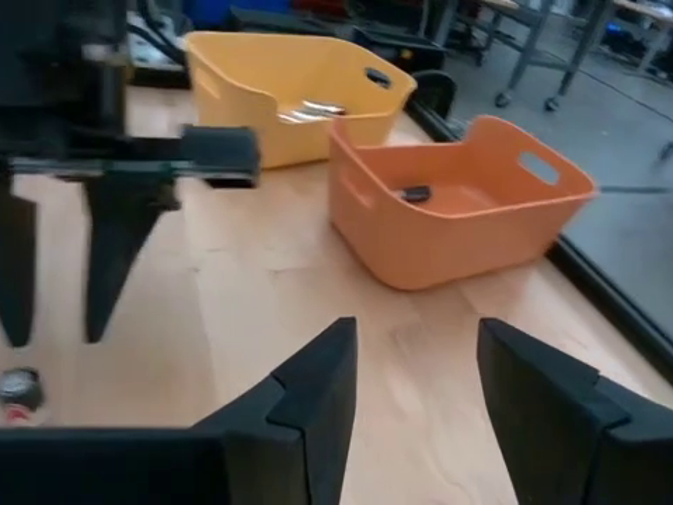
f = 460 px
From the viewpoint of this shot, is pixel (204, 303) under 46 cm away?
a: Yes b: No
a: Yes
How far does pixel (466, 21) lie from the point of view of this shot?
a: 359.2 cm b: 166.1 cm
a: 359.2 cm
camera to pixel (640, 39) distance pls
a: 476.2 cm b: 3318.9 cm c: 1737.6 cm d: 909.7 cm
a: 476.2 cm
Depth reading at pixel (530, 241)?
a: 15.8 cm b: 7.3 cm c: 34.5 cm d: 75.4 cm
c: 34.5 cm
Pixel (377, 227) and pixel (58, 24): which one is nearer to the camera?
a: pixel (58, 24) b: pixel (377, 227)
a: pixel (58, 24)
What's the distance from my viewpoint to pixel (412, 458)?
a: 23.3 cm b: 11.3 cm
a: 23.3 cm
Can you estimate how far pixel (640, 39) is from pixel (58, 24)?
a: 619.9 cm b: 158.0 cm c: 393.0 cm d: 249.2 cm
a: 619.9 cm
